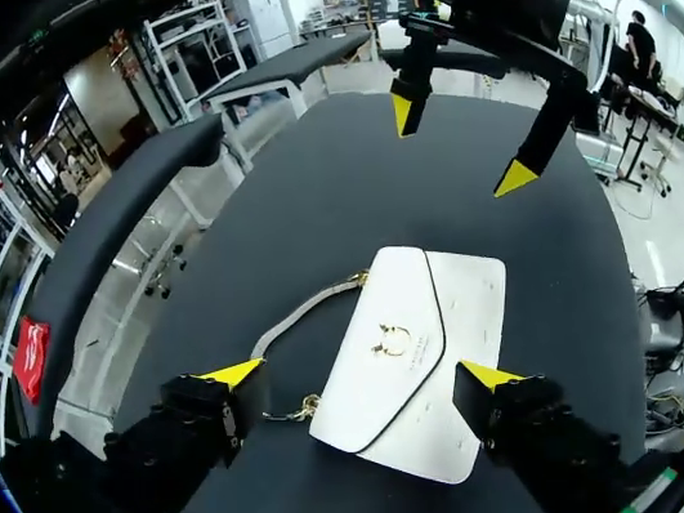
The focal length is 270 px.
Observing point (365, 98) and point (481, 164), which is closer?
point (481, 164)

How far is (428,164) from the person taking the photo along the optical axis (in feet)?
1.414

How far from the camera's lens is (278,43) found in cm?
344.8

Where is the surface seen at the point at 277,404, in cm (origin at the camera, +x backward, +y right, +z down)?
(-25.2, -7.0, 15.4)

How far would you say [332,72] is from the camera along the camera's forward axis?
12.081ft

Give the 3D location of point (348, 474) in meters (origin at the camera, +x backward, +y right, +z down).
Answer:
(-0.195, 0.002, 0.203)

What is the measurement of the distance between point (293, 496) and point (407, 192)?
0.421 metres

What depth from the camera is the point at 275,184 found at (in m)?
0.489

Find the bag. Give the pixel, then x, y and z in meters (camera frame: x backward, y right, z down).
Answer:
(412, 343), at (-0.207, 0.057, 0.070)

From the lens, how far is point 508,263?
0.289m

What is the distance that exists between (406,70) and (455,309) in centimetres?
20.5

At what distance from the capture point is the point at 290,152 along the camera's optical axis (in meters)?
0.554

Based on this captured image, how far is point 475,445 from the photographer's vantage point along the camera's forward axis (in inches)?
5.74

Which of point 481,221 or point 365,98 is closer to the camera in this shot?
point 481,221

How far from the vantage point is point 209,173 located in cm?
230.2

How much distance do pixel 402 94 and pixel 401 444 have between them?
27.2 centimetres

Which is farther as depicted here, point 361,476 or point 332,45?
point 332,45

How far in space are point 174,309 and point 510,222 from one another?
51.3cm
